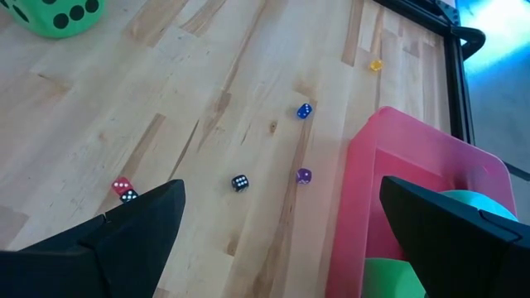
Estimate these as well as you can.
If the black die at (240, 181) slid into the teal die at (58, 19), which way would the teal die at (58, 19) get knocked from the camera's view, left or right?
Left
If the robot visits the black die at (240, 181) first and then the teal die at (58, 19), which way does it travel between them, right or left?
Left
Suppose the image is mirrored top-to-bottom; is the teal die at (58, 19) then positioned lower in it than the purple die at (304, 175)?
Yes
